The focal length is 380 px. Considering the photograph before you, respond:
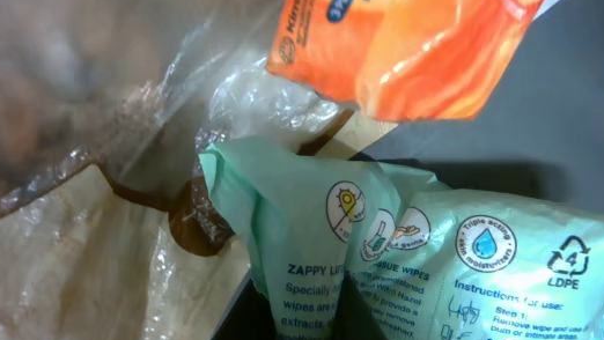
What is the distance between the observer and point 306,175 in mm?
77

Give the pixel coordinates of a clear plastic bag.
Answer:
(78, 215)

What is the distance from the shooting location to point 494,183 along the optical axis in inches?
4.39

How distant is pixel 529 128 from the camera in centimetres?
10.8

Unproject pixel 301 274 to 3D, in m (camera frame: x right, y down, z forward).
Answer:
(0.000, 0.020, 0.072)

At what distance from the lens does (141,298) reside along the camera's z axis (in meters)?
0.093

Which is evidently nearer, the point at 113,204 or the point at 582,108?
the point at 113,204

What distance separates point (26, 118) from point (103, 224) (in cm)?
2.7

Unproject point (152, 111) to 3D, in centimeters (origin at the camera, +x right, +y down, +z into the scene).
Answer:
(-3.2, -1.2, 7.9)

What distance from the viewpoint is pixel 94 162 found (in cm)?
7.8

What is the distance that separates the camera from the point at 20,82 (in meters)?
0.071

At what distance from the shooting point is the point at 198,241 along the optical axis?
0.311ft

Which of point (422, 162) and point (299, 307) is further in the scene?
point (422, 162)

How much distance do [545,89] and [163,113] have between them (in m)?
0.102

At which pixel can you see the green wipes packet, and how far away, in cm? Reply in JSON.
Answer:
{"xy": [448, 273], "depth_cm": 8.9}

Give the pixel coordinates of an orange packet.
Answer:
(424, 19)

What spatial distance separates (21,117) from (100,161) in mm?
17

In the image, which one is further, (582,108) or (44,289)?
(582,108)

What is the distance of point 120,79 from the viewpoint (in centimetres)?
7.5
